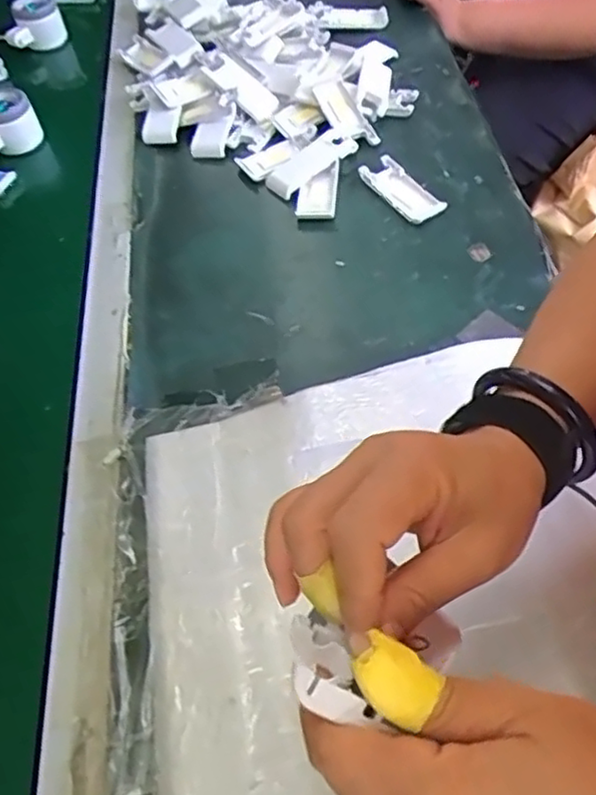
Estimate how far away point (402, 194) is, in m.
0.708
